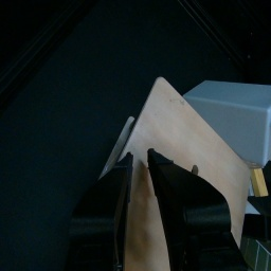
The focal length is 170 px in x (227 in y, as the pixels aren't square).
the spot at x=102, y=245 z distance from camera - 6.9 cm
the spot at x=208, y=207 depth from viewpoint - 7.2 cm
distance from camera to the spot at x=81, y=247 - 6.9 cm
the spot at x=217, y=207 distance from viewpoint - 7.2 cm
